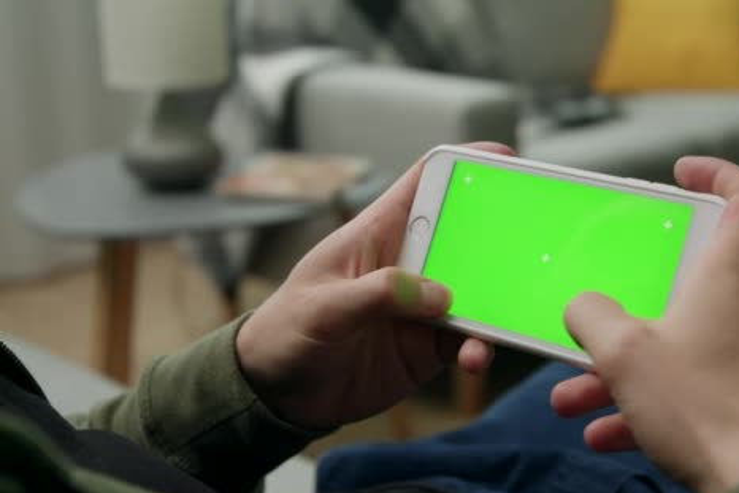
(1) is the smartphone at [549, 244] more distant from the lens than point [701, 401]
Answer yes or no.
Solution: Yes
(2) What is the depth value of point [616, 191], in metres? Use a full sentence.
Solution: Point [616, 191] appears at a camera distance of 0.814 m.
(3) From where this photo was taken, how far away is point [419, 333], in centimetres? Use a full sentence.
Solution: The range from the camera to point [419, 333] is 84.0 cm.
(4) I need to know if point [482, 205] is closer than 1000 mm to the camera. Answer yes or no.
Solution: Yes
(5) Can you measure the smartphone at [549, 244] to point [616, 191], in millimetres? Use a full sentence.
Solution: As the crow flies, the smartphone at [549, 244] to point [616, 191] is 42 mm.
